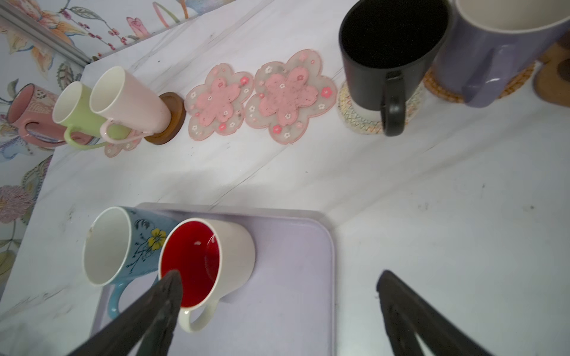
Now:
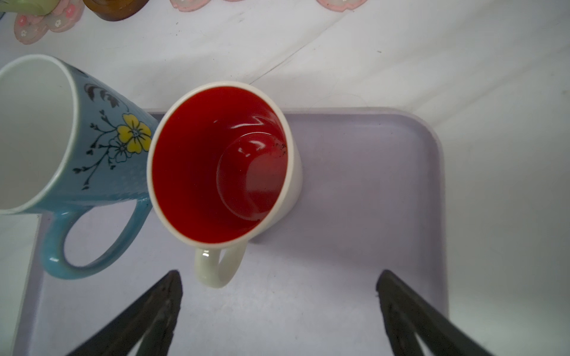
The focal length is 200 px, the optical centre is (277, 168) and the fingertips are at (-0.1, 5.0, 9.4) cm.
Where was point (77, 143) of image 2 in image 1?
[128, 253]
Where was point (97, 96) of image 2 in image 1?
[139, 226]
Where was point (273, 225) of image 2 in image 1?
[232, 291]
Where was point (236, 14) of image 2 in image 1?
[225, 143]
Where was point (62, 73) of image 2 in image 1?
[125, 216]
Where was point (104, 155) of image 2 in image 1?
[140, 255]
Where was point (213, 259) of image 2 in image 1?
[188, 316]
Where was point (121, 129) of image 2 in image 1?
[149, 240]
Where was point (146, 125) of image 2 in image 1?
[163, 231]
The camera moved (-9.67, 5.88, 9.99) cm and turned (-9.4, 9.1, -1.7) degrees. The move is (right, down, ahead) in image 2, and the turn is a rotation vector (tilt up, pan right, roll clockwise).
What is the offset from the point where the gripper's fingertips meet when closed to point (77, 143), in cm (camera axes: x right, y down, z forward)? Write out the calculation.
In image 1: (128, 253)
Lens distortion: small, but non-square pixels can throw off triangulation
Depth ≈ 9.9 cm
Right of the camera ≈ -10.0 cm
Down from the camera ≈ -1.1 cm
Offset = (right, down, depth) - fingertips = (-10.0, -1.1, 9.9) - (-0.1, 5.0, 9.4) = (-9.9, -6.1, 0.5) cm
Between the fingers? no
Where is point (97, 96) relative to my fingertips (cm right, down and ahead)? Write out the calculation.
In image 1: (139, 226)
Lens distortion: small, but non-square pixels can throw off triangulation
Depth ≈ 11.1 cm
Right of the camera ≈ -10.1 cm
Down from the camera ≈ -3.7 cm
Offset = (right, down, depth) - fingertips = (-10.1, -3.7, 11.1) - (-0.1, 5.0, 9.4) = (-10.0, -8.7, 1.7) cm
Between the fingers? no
